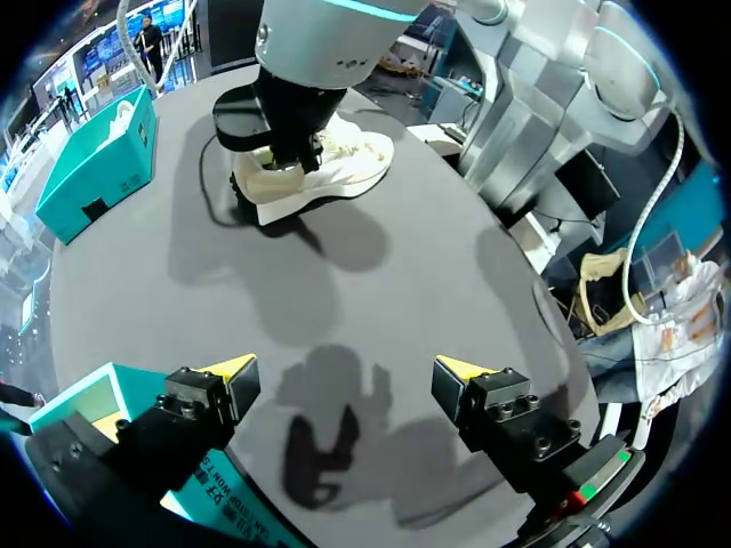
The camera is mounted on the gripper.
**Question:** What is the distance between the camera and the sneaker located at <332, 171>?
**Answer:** Looking through the camera, the sneaker located at <332, 171> is about 327 mm away.

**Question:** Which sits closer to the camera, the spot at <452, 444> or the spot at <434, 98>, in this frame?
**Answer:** Comparing how far the spot at <452, 444> and the spot at <434, 98> are from the camera, the nearer is the spot at <452, 444>.

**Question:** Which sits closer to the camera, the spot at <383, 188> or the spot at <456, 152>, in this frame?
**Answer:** In the depth comparison of the spot at <383, 188> and the spot at <456, 152>, the closer one is the spot at <383, 188>.

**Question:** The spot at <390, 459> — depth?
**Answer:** From the lens, the spot at <390, 459> is about 234 mm away.

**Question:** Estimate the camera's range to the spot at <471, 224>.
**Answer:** The range from the camera to the spot at <471, 224> is 420 mm.

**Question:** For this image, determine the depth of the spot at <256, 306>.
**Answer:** In this image, the depth of the spot at <256, 306> is roughly 290 mm.

